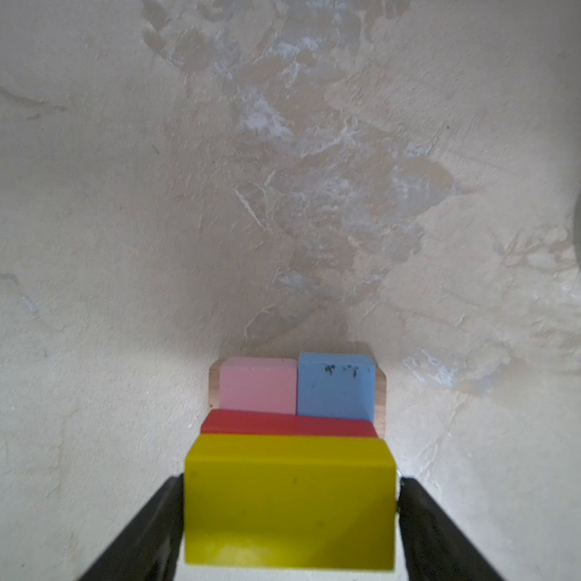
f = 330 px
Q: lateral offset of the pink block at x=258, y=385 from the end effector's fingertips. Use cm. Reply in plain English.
With respect to the gripper tips, the lateral displacement of the pink block at x=258, y=385 is 1.2 cm to the left.

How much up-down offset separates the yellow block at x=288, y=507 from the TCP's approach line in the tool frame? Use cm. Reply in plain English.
To line the gripper up with the yellow block at x=288, y=507 in its own frame, it must move 0.7 cm down.

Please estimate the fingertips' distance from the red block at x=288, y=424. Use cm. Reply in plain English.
Distance from the fingertips to the red block at x=288, y=424: 2.0 cm.

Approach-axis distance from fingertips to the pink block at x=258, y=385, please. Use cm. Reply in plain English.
Counting only the direction the gripper points, the pink block at x=258, y=385 is ahead of the jaw tips by 3.2 cm.

